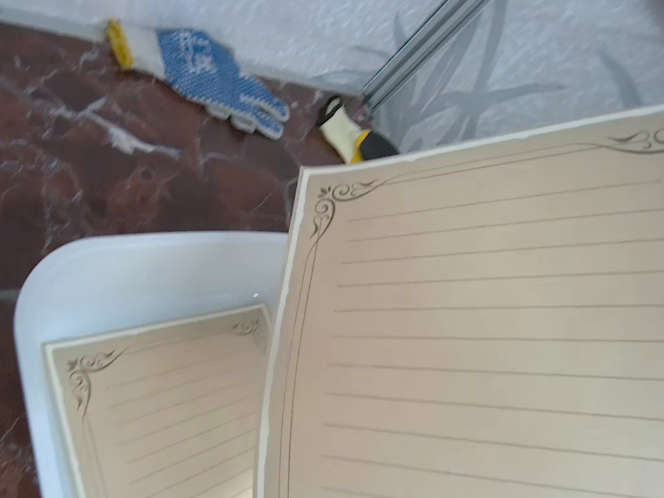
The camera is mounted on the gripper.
Input: To slide the paper near (545, 384) away from the centre of the photo, which side of it should I push, right or left?
Output: Left.
Input: Moving the blue-dotted glove which way, left or right, would make it less off-centre in the picture?
Output: Right.
